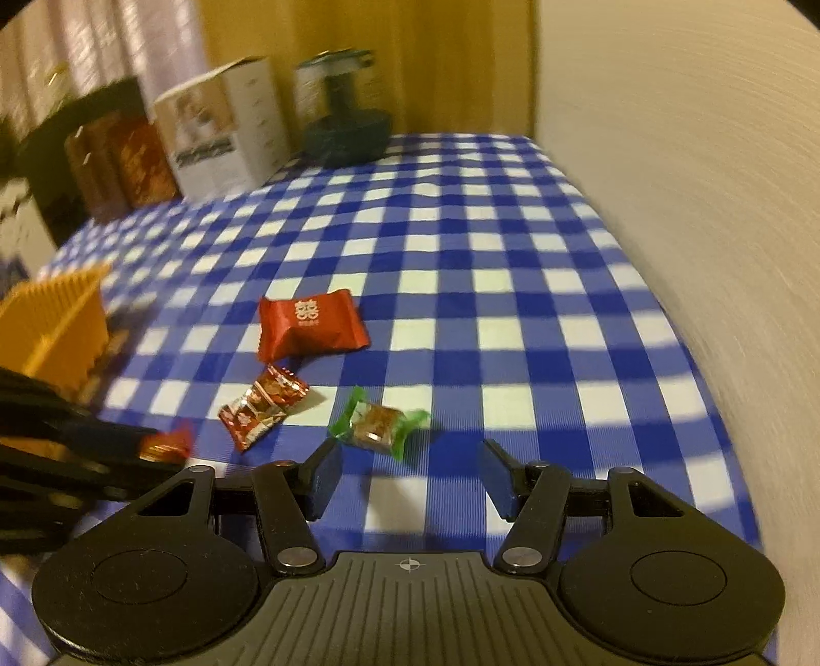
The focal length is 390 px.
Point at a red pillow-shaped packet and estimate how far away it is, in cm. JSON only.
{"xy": [323, 322], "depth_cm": 22.7}
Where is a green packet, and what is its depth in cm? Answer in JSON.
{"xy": [365, 424], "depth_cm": 18.3}
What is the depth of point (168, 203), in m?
0.498
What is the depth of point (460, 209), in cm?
35.2
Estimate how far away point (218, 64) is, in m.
0.416
